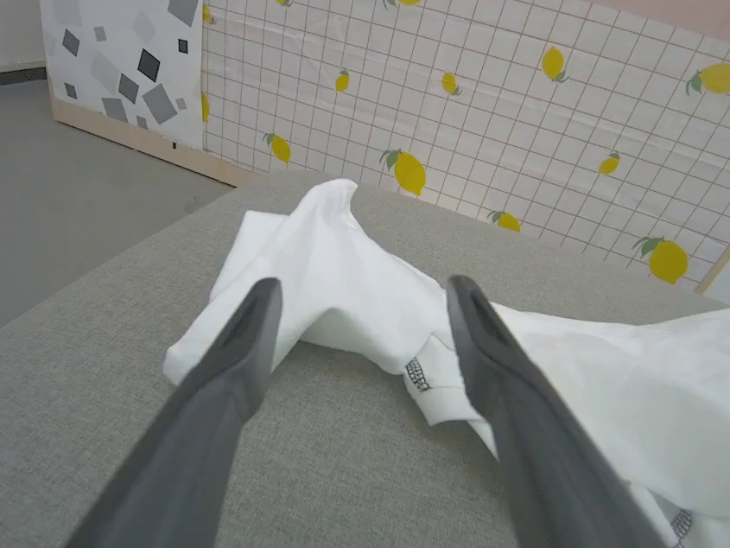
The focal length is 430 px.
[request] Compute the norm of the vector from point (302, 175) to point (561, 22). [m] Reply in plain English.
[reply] Point (302, 175) and point (561, 22) sit about 0.61 m from each other.
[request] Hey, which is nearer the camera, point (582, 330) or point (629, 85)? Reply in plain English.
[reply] Of point (582, 330) and point (629, 85), the camera is closer to point (582, 330).
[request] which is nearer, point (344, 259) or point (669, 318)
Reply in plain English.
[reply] Checking point (344, 259) against point (669, 318), the one with less depth is point (344, 259).
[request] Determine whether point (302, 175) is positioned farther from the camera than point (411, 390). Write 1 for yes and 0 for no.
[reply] 1
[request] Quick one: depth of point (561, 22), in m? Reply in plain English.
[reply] Point (561, 22) is at a depth of 0.76 m.
